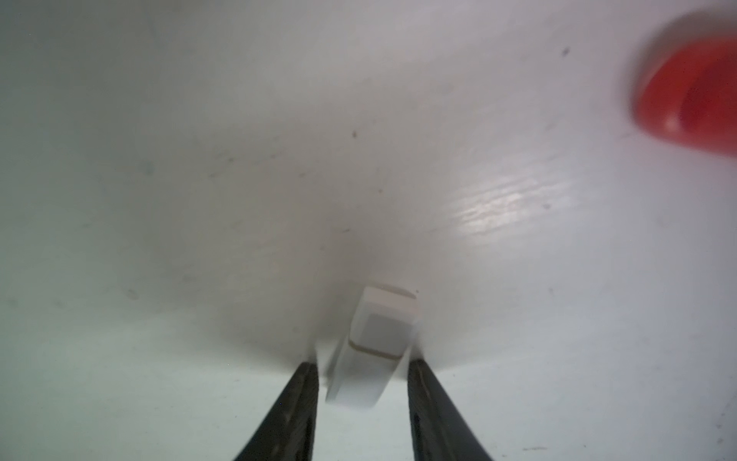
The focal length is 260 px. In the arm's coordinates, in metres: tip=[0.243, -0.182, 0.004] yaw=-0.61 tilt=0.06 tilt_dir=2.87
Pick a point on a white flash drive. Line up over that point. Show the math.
White flash drive: pixel (385, 322)
Going straight down, the gripper lands at: (366, 373)
Error right in the picture ≈ 0.006 m
Error up in the picture ≈ 0.027 m
Picture right, in the arm's axes = (cos(yaw), sin(yaw)) = (cos(-0.61), sin(-0.61)) = (0.820, -0.573)
Picture up, in the arm's axes = (-sin(yaw), cos(yaw)) = (0.573, 0.820)
Move = error right × picture right + error up × picture up = 0.006 × (0.820, -0.573) + 0.027 × (0.573, 0.820) = (0.020, 0.019) m
New position = tip + move = (0.243, -0.182) + (0.020, 0.019) = (0.263, -0.163) m
Distance to move = √(0.020² + 0.019²) = 0.028 m
Lined up before the move (within 0.02 m)? 0.028 ≥ 0.02, so no
